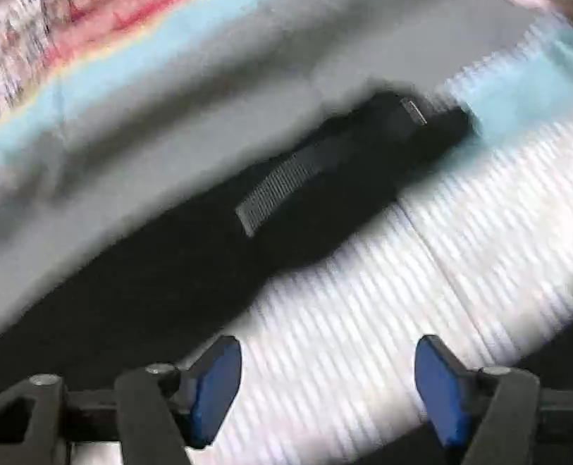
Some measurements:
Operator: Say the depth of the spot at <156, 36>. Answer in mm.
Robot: It's 543 mm away.
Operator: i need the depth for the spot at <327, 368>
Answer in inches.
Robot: 10.8 in or so.
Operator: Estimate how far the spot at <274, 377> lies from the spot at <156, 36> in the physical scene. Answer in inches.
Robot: About 16.4 in, straight-line.
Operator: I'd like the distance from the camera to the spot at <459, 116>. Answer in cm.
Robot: Close to 36.3 cm.
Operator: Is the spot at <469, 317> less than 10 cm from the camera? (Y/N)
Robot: N
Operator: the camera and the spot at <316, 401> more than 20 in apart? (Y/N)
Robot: N
